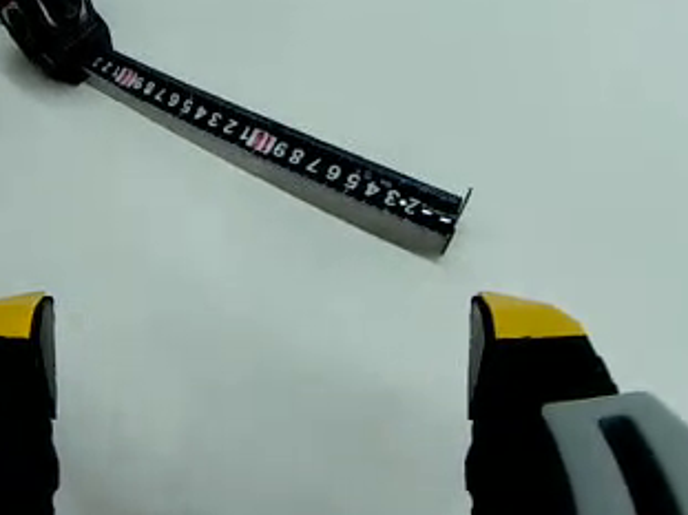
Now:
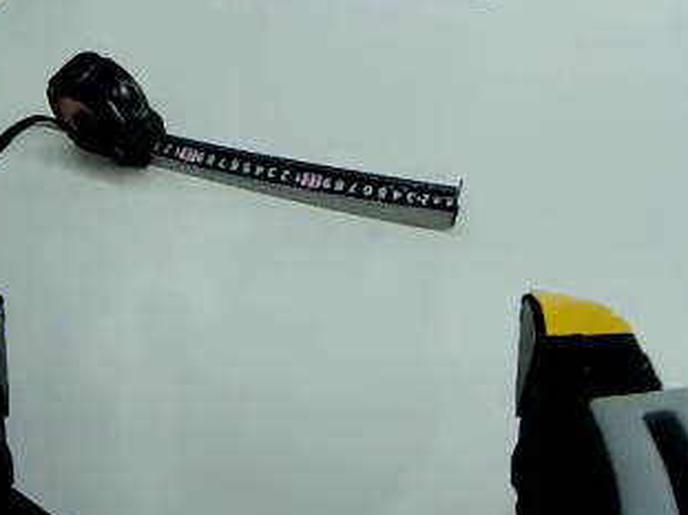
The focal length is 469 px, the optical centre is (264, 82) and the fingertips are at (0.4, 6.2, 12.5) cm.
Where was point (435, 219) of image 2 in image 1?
[421, 239]
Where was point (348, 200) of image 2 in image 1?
[305, 182]
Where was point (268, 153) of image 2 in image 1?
[215, 93]
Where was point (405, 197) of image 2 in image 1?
[384, 196]
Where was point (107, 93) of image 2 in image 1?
out of view
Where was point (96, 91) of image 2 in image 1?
out of view
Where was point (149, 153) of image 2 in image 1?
[83, 68]
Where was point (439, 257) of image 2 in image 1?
[420, 288]
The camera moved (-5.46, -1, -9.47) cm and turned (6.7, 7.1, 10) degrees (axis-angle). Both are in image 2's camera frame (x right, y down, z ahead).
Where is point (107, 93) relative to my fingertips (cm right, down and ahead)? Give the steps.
In image 1: out of view, so can't triangulate
Estimated depth ≈ 33.0 cm
Right of the camera ≈ -11.5 cm
Down from the camera ≈ 0.8 cm
From the fingertips = (right, down, depth) − fingertips = (-11.5, 0.8, 33.0) − (0.4, 6.2, 12.5) = (-11.9, -5.4, 20.5) cm
Would closing now pinch that exact spot? no
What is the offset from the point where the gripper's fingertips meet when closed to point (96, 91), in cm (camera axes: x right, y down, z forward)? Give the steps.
In image 1: out of view, so can't triangulate
Estimated depth ≈ 32.8 cm
Right of the camera ≈ -12.3 cm
Down from the camera ≈ 0.7 cm
From the fingertips = (right, down, depth) − fingertips = (-12.3, 0.7, 32.8) − (0.4, 6.2, 12.5) = (-12.7, -5.5, 20.3) cm
Would closing now pinch that exact spot? no
